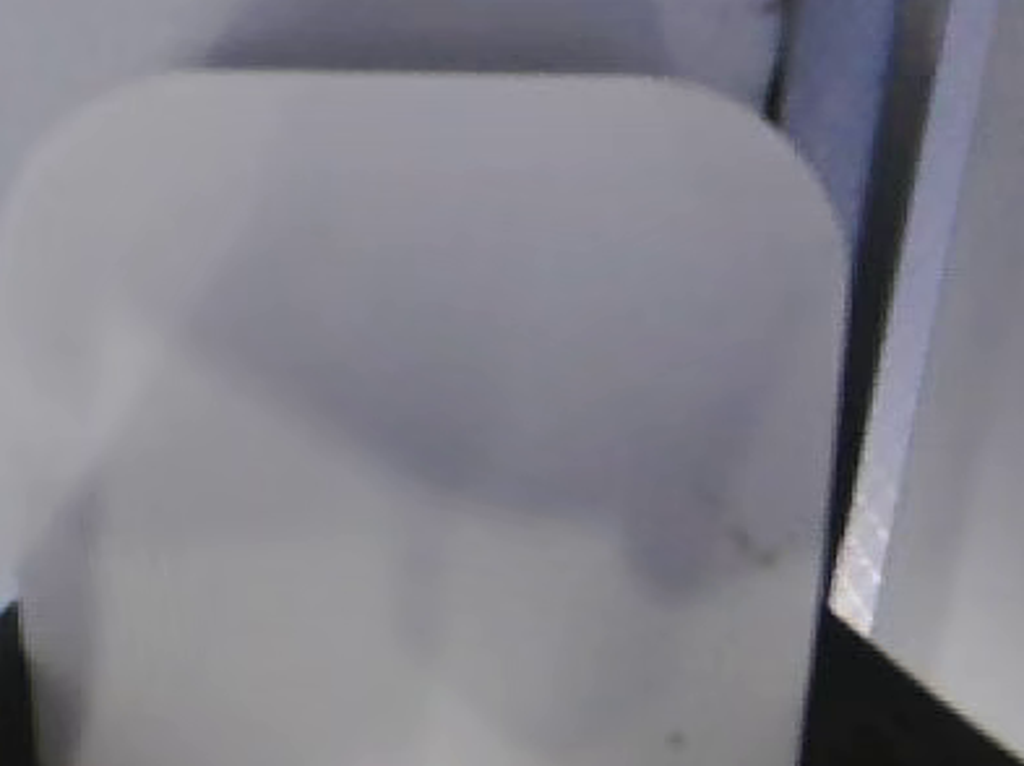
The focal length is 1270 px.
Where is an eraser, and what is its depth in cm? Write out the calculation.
Pixel: (415, 558)
Endpoints: (24, 573), (819, 573)
Size in the image = 819 - 24 = 795 px
Actual size ≈ 5.9 cm
Depth = focal length · actual size / size in the image = 1270 · 5.9 / 795 = 9.4 cm
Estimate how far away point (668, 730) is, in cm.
9.7
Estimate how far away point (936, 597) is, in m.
0.144
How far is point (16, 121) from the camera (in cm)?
11.4
